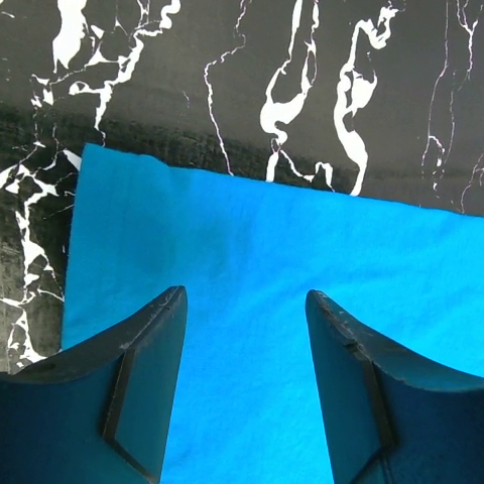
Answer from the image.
Question: Is the blue cloth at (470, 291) sitting left or right of the fingertips?
A) right B) left
Answer: A

Question: How far ahead of the fingertips, along the gripper's axis, is the blue cloth?
A) 9.2 cm B) 6.1 cm
Answer: B

